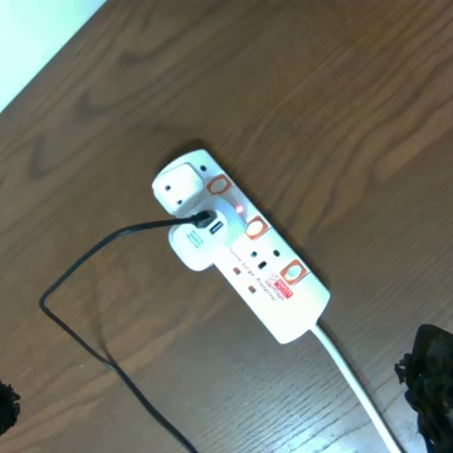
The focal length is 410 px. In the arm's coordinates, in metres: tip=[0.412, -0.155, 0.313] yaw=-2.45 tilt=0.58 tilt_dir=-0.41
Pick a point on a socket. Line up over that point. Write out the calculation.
Socket: at (276, 283)
Where the gripper would land: (282, 287)
Gap right in the image ≈ -0.006 m
Gap up in the image ≈ 0.004 m
Image right, in the arm's axes = (cos(yaw), sin(yaw)) = (cos(-2.45), sin(-2.45)) = (-0.770, -0.638)
Image up, in the arm's axes = (-sin(yaw), cos(yaw)) = (0.638, -0.770)
Move = gap right × image right + gap up × image up = -0.006 × (-0.770, -0.638) + 0.004 × (0.638, -0.770) = (0.007, 0.001) m
Goal = tip + move = (0.412, -0.155) + (0.007, 0.001) = (0.419, -0.154) m
Distance to move = √(0.007² + 0.001²) = 0.007 m
Already lined up (within 0.02 m)? 0.007 < 0.02, so yes
